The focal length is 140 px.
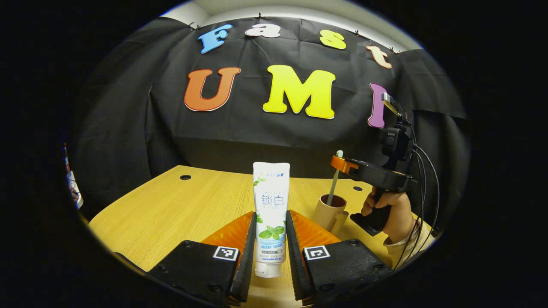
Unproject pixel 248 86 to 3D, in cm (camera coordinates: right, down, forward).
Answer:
(-11.0, -38.4, 57.3)

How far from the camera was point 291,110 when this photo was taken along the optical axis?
0.602 metres

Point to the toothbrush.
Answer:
[335,178]

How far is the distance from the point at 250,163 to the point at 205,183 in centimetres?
24.5

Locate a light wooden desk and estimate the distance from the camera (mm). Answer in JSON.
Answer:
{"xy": [180, 209], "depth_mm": 304}

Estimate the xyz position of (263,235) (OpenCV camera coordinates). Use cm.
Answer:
(-0.8, 8.6, 11.1)

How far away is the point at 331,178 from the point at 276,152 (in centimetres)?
35.2

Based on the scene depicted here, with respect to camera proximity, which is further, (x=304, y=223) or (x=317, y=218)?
(x=317, y=218)

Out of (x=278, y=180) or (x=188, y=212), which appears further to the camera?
(x=188, y=212)

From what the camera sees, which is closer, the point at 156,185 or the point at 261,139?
the point at 156,185

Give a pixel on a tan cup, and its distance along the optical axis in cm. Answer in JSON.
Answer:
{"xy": [329, 213], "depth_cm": 25.2}

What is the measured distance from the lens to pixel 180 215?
0.279 meters

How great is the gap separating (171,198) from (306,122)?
26.00 inches

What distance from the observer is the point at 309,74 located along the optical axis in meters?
0.550

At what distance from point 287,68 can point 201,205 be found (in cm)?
75.6

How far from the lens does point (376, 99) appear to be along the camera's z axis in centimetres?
54.3

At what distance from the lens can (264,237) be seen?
110 millimetres

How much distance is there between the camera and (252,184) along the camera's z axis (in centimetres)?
57.4

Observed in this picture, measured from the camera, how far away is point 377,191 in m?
0.183

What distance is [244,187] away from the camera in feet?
1.750
